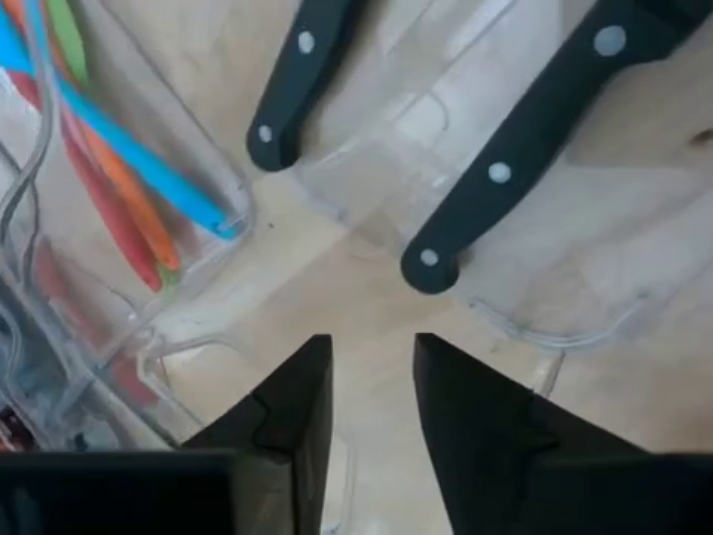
<question>depth of the surface at (534, 237)</question>
<answer>159 mm</answer>
<question>depth of the surface at (140, 176)</question>
<answer>253 mm</answer>
<question>depth of the surface at (180, 173)</question>
<answer>246 mm</answer>
<question>depth of the surface at (585, 297)</question>
<answer>160 mm</answer>
<question>depth of the surface at (49, 217)</question>
<answer>377 mm</answer>
<question>depth of the surface at (675, 341)</question>
<answer>152 mm</answer>
<question>Can you tell how far the surface at (691, 381) is from the camera?</question>
<answer>155 mm</answer>
<question>Determine the distance from the surface at (675, 341) to the surface at (140, 176).</question>
<answer>250 mm</answer>
